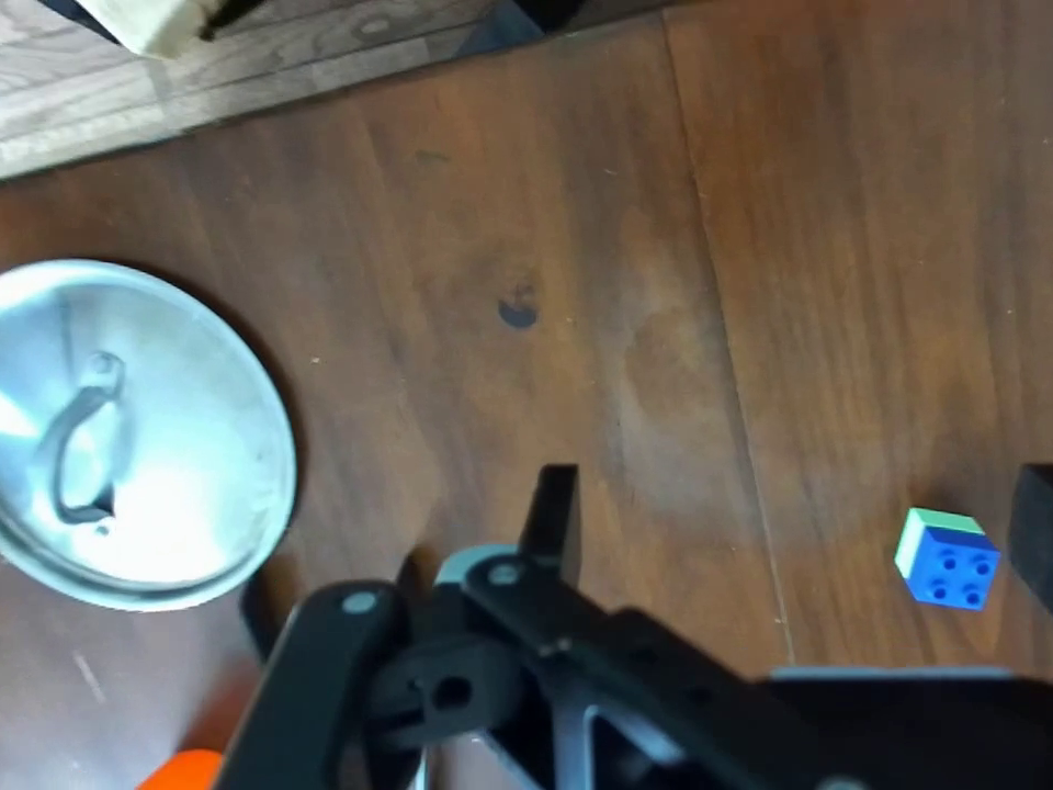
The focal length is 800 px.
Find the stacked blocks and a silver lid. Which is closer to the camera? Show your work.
Stacked blocks: pixel (953, 571), depth ≈ 37.7 cm
Silver lid: pixel (183, 439), depth ≈ 42.3 cm
Depths: 37.7 < 42.3
Closer: stacked blocks
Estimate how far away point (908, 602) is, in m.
0.430
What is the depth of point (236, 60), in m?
1.100
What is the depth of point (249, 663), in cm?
46.7
